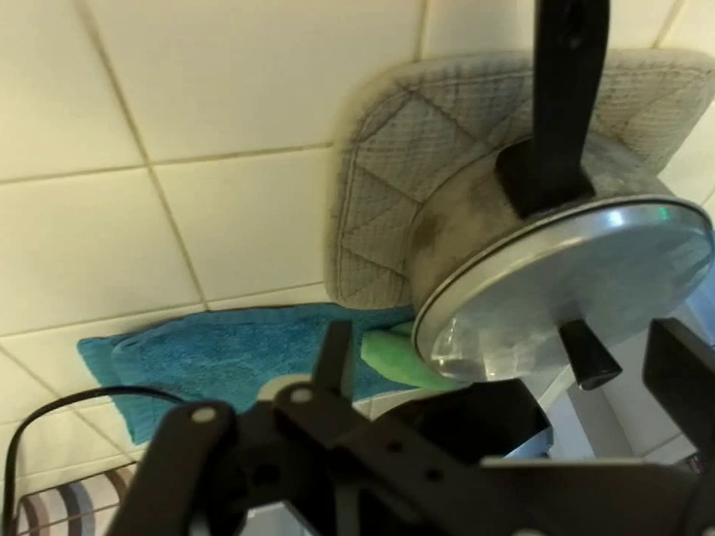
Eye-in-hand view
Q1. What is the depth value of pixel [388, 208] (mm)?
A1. 265 mm

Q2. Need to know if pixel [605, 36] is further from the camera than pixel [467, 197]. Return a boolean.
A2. false

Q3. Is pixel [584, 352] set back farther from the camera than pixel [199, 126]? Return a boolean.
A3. true

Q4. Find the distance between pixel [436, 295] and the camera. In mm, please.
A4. 245 mm

